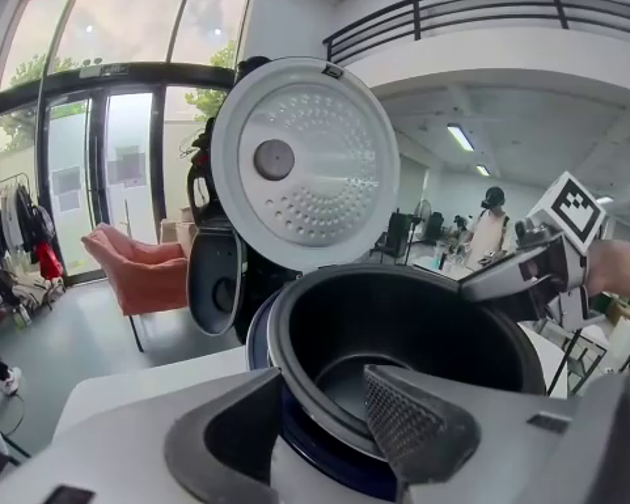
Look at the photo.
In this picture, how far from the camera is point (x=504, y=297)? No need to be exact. The camera is 6 in from point (x=504, y=297).
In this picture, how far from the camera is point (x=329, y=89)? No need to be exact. The camera is 8 in from point (x=329, y=89).
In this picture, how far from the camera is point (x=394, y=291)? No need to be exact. The camera is 8 in from point (x=394, y=291).
